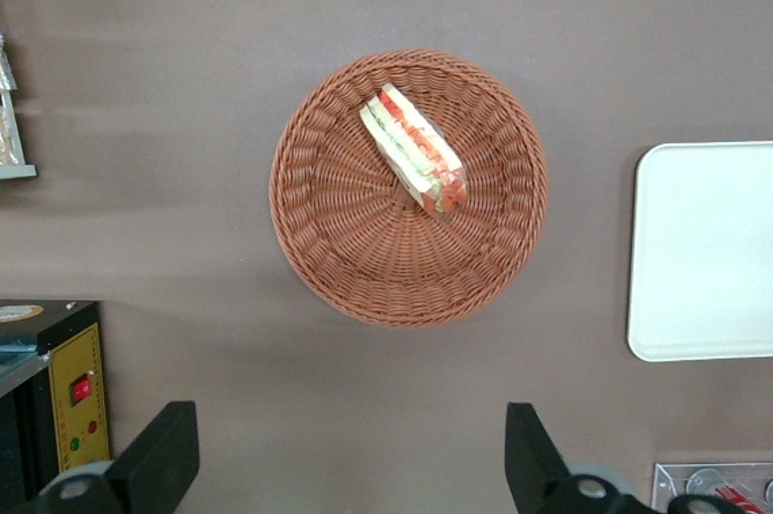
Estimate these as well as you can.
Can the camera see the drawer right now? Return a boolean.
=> false
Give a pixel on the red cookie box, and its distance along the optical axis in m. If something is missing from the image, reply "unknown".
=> unknown
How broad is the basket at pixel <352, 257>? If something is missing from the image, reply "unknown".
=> about 0.295 m
